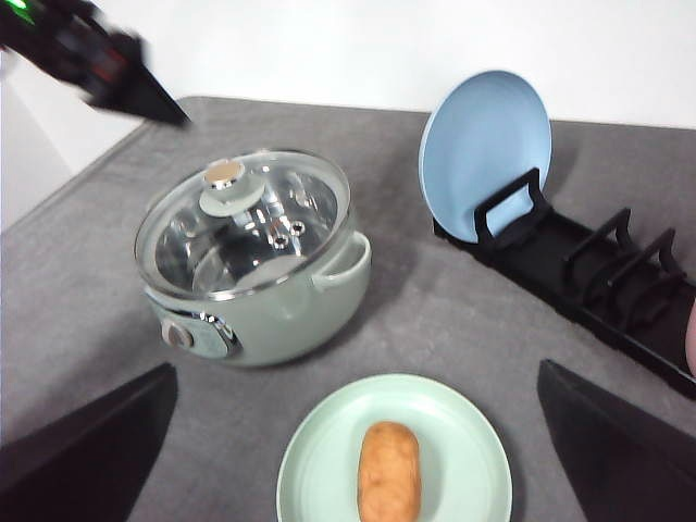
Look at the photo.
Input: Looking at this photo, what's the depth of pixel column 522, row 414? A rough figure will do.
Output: about 18in
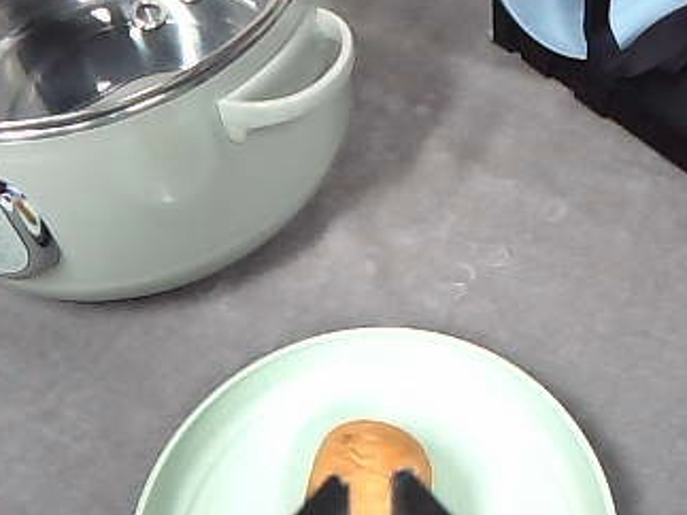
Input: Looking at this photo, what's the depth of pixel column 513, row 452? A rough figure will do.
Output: about 17in
